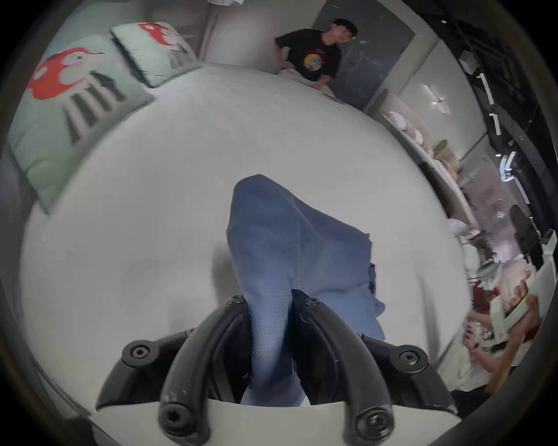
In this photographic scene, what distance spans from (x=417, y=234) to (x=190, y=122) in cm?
65.0

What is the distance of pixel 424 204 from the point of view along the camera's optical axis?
52.0 cm

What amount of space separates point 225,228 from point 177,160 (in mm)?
151

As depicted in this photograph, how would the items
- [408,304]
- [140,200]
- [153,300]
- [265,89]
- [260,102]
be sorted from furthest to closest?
1. [265,89]
2. [260,102]
3. [408,304]
4. [140,200]
5. [153,300]

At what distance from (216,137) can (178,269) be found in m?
0.25

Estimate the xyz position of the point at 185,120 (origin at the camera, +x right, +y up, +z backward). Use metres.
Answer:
(-0.210, 0.228, -0.283)

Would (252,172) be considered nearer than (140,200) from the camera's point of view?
No

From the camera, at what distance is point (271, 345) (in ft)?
0.25

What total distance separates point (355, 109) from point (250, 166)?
45.84 inches

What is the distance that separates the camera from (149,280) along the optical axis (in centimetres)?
13.9

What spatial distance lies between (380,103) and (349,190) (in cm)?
298.9

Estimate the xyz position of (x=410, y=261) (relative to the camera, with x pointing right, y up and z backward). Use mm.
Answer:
(303, -89, -297)

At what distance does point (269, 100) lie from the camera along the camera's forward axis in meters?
0.47

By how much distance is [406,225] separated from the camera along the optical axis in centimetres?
36.1

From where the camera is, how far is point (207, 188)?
0.22 metres

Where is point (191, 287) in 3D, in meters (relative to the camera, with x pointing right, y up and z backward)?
(-0.096, -0.071, -0.154)

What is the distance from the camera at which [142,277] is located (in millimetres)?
137

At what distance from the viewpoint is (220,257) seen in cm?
18.3

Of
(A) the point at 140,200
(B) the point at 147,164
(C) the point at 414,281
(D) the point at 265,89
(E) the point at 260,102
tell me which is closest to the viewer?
(A) the point at 140,200

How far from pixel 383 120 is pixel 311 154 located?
276.9 cm

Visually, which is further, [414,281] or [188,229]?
[414,281]

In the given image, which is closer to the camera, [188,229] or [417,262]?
[188,229]

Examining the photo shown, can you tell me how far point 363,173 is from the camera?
1.316ft
